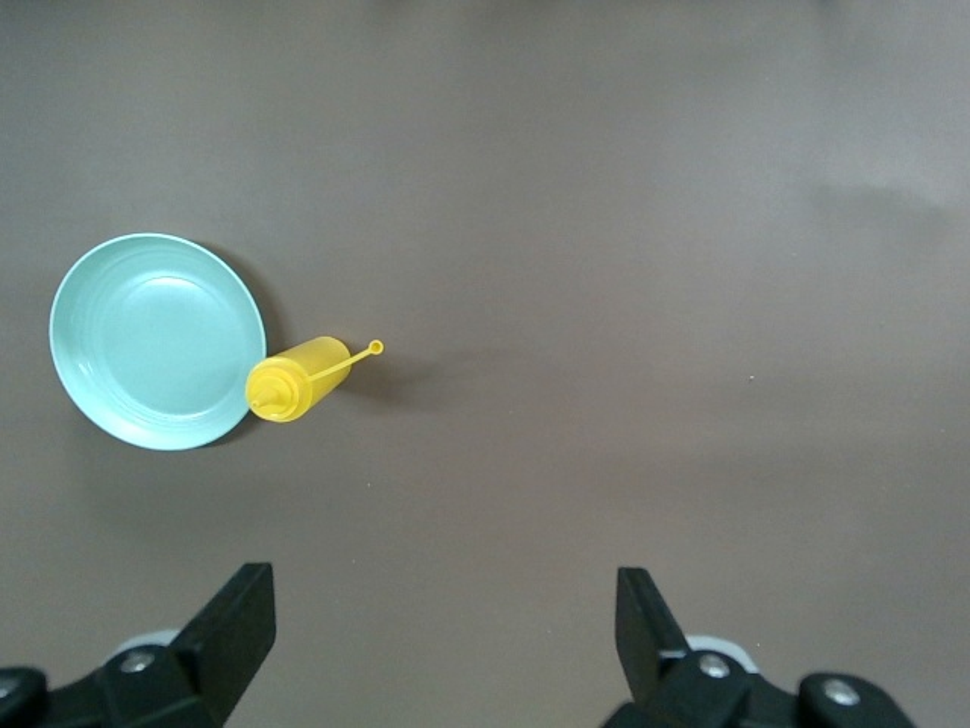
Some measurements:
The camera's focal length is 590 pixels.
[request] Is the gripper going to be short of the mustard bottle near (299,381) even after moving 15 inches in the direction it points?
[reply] No.
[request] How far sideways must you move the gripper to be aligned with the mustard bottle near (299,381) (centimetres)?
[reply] Probably 12.0 centimetres left.
